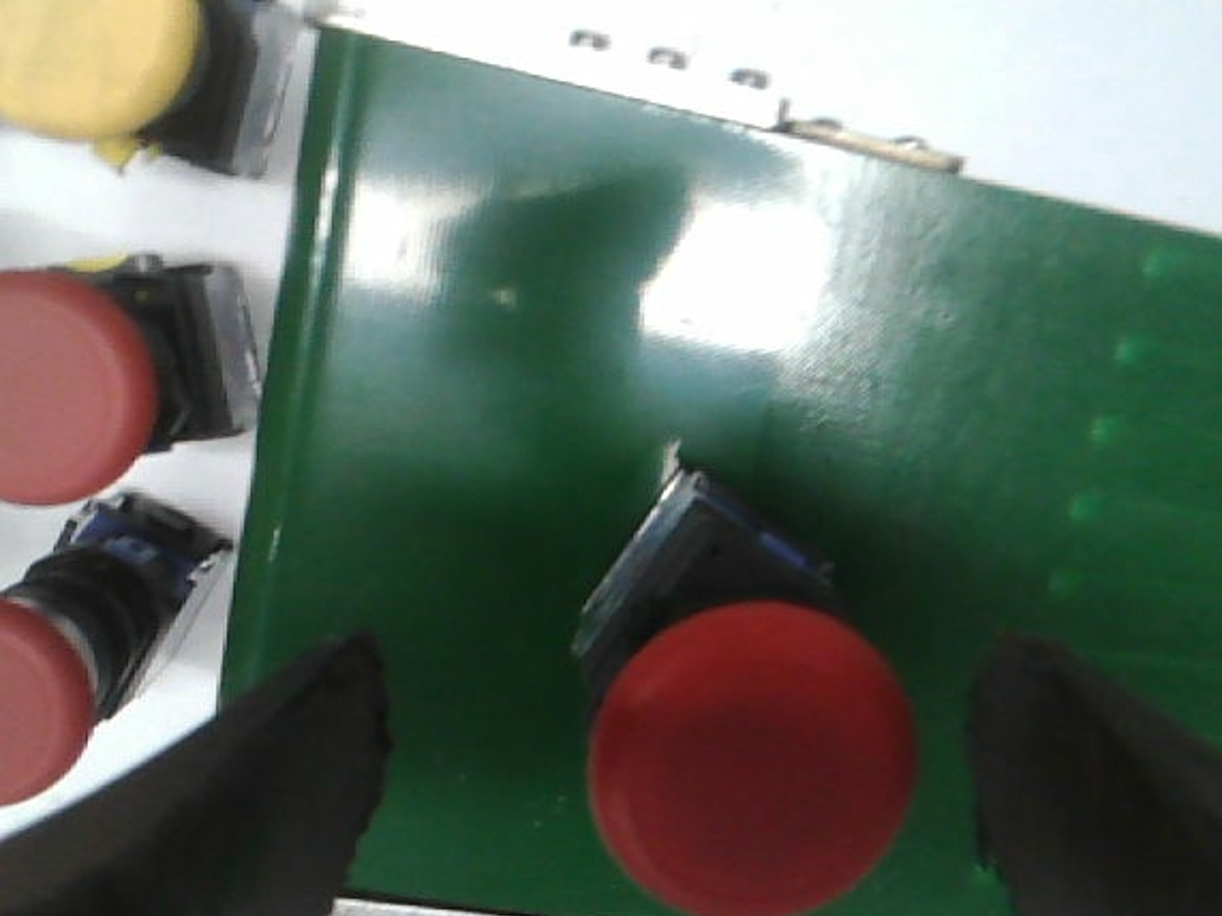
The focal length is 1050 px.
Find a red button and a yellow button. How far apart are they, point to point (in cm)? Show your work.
Red button: pixel (754, 754), depth ≈ 14.0 cm
Yellow button: pixel (88, 69), depth ≈ 16.2 cm
Gap in the image plane ≈ 14.1 cm
Depth gap = 16.2 - 14.0 = 2.2 cm
Distance = √(gap in the image plane² + depth gap²) = √(14.1² + 2.2²) = 14.3 cm
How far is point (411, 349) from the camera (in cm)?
17.9
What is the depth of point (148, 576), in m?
0.222
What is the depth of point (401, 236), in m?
0.176
